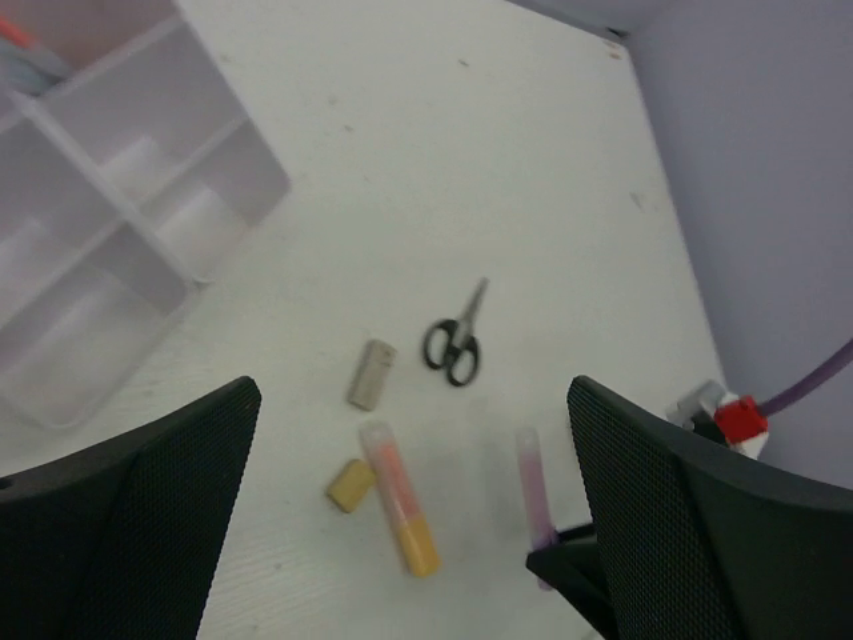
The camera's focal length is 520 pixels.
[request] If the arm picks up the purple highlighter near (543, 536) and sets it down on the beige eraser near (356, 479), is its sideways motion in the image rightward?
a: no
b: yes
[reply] a
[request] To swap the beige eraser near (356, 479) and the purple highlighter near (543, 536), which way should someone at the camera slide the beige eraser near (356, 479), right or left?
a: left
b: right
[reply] b
